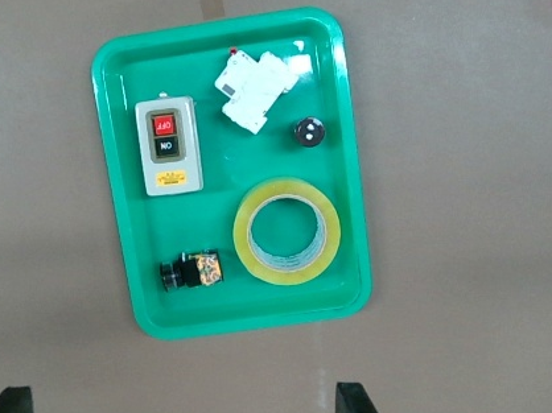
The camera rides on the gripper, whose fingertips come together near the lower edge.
Distance and direction, both horizontal and vertical, from the gripper's aim to the green tray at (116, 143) in m? Roughly is fine. Reply in plain English.
To point right at the green tray, I need to shift 0.10 metres left and 0.09 metres up.
Which way is the tape, left or right of the gripper jaws? Reply in plain English.
The tape is positioned to the gripper's right.
